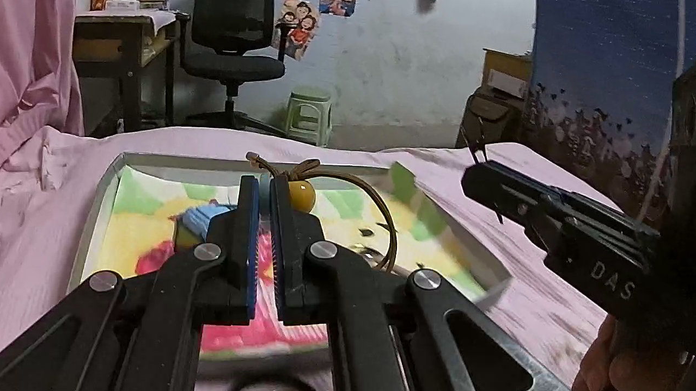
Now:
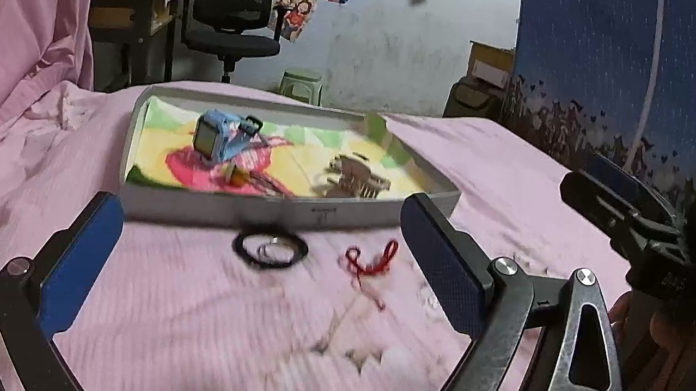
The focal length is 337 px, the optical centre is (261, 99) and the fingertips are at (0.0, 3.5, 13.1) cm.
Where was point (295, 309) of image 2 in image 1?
out of view
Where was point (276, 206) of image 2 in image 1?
[280, 359]
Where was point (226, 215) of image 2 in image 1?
[215, 368]
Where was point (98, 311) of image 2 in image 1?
out of view
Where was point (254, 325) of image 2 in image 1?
out of view
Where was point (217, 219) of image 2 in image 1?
[201, 371]
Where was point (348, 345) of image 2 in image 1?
out of view
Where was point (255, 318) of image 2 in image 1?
out of view
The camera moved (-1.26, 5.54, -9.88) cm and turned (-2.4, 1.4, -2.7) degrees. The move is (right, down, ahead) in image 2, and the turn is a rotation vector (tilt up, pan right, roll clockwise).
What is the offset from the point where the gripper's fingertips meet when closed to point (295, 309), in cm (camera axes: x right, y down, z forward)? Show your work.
In image 1: out of view, so can't triangulate
Estimated depth ≈ 16.6 cm
Right of the camera ≈ 2.0 cm
Down from the camera ≈ 12.1 cm
Offset = (right, down, depth) - fingertips = (2.0, 12.1, 16.6) - (0.0, 3.5, 13.1) = (2.0, 8.6, 3.5) cm
Is that point where the fingertips would close? no
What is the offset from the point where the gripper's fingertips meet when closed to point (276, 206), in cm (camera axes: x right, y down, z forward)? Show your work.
In image 1: (280, 359)
Lens distortion: too large to triangulate
Estimated depth ≈ 25.2 cm
Right of the camera ≈ 1.2 cm
Down from the camera ≈ 8.3 cm
Offset = (right, down, depth) - fingertips = (1.2, 8.3, 25.2) - (0.0, 3.5, 13.1) = (1.2, 4.8, 12.1) cm
Is that point where the fingertips would close? no
